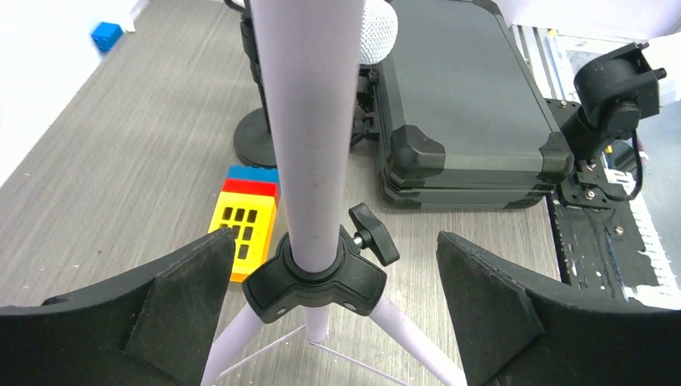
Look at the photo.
How much distance separates the camera from pixel (x=517, y=218)?
It's 0.450 m away.

How distant is pixel (x=364, y=232) from pixel (x=121, y=142)?
Roughly 0.449 m in a straight line.

how far away is pixel (x=517, y=218) from pixel (x=417, y=166)
Just about 0.186 m.

Say which is more distant from the camera: pixel (x=230, y=105) or pixel (x=149, y=332).
Pixel (x=230, y=105).

nearer the camera? pixel (x=341, y=118) or pixel (x=121, y=142)
The nearer one is pixel (x=341, y=118).

